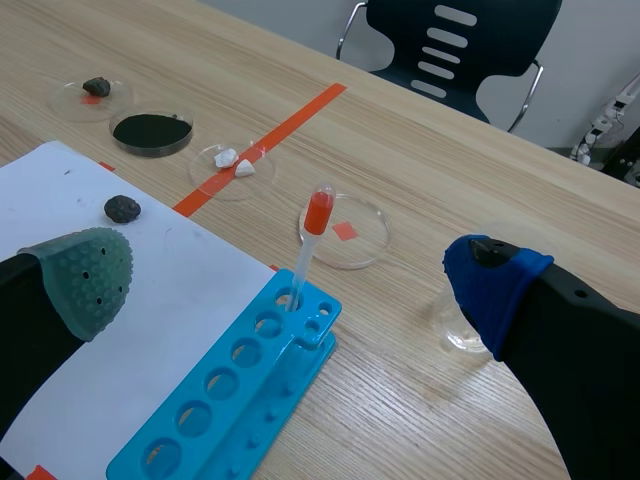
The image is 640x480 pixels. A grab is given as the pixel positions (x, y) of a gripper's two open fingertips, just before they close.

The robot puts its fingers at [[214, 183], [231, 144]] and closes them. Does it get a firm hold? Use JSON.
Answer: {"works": true}

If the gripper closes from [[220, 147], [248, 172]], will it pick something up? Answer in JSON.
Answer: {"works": false, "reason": "blocked"}

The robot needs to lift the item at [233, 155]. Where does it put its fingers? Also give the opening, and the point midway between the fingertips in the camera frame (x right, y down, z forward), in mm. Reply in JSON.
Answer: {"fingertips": [[201, 177], [249, 150]], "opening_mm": 68, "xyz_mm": [-109, -82, 428]}

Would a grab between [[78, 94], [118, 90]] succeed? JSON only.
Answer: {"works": true}

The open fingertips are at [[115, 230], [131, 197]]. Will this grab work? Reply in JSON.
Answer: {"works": true}

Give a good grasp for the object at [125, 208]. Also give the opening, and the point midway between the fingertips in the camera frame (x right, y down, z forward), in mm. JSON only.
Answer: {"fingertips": [[91, 214], [154, 210]], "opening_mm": 55, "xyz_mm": [-190, -24, 365]}

